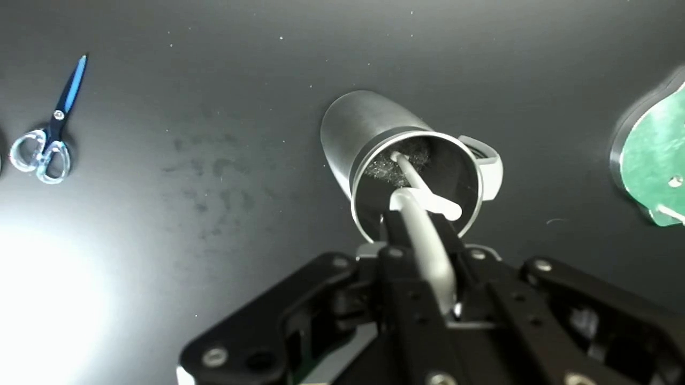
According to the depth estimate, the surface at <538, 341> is 8.0 cm from the camera.
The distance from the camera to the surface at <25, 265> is 52.2 cm.
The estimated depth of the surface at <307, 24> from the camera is 42.8 cm.
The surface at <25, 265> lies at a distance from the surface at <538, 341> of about 64.4 cm.
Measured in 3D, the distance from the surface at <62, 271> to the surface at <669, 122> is 77.7 cm.
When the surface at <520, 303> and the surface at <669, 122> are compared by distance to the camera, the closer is the surface at <520, 303>.
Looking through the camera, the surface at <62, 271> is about 52.7 cm away.
